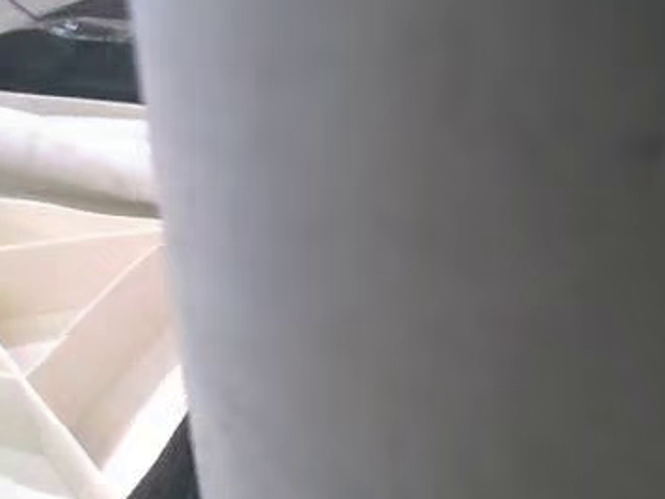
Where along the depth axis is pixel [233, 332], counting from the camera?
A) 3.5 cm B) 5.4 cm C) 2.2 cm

B

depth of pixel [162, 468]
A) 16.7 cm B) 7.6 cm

B

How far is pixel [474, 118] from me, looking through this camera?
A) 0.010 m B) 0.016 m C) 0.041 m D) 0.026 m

C

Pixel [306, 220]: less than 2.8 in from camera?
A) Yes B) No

A

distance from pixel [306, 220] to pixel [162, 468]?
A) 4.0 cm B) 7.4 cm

A

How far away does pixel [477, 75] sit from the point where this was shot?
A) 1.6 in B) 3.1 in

A

